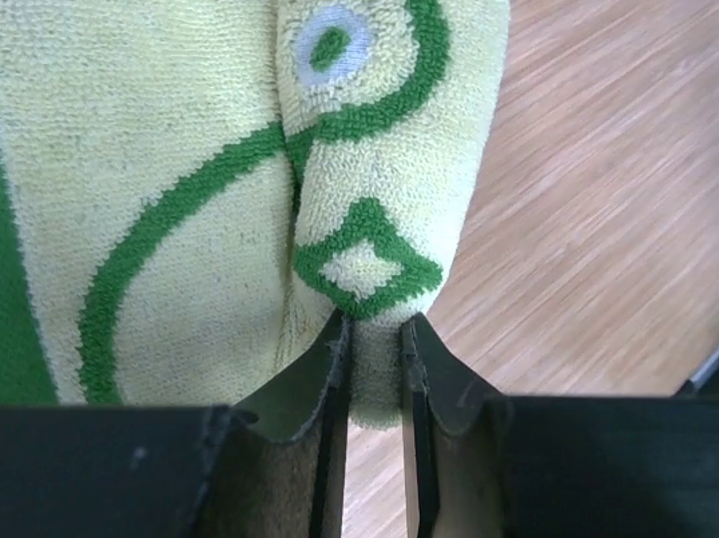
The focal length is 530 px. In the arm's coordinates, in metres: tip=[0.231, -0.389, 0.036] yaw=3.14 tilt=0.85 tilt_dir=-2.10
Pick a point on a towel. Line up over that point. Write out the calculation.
Towel: pixel (225, 135)
Going straight down, the gripper lands at: (342, 300)
Offset right in the image ≈ -0.036 m
Offset up in the image ≈ 0.052 m
Image right, in the arm's axes = (cos(yaw), sin(yaw)) = (cos(3.14), sin(3.14)) = (-1.000, 0.002)
Image up, in the arm's axes = (-sin(yaw), cos(yaw)) = (-0.002, -1.000)
Move = offset right × image right + offset up × image up = -0.036 × (-1.000, 0.002) + 0.052 × (-0.002, -1.000) = (0.036, -0.052) m
New position = tip + move = (0.231, -0.389) + (0.036, -0.052) = (0.267, -0.441) m
Distance to move = √(0.036² + (-0.052)²) = 0.063 m
Lined up before the move (within 0.02 m)? 0.063 ≥ 0.02, so no
